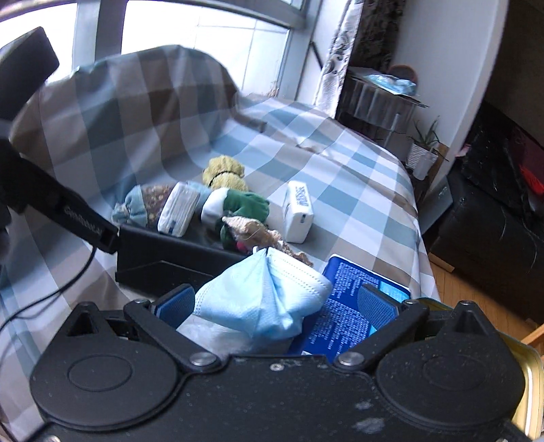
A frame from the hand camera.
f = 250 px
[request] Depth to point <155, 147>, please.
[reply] The camera is 355 mm from point <155, 147>.
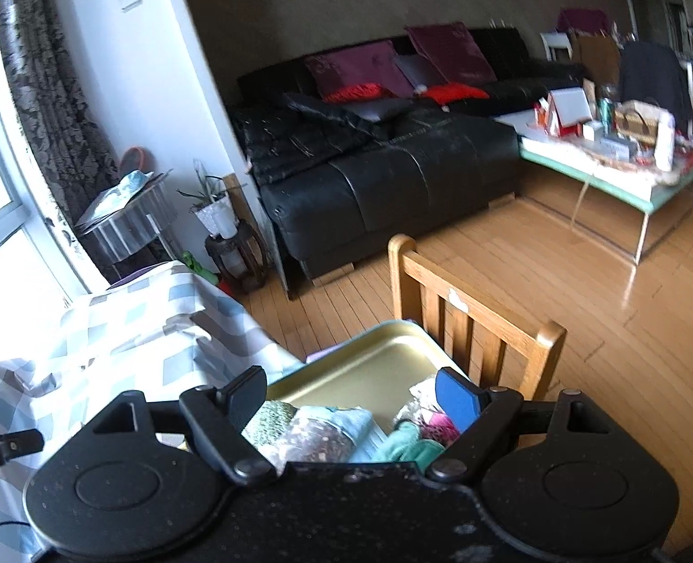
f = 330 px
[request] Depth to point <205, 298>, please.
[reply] The camera is 641 mm from point <205, 298>.
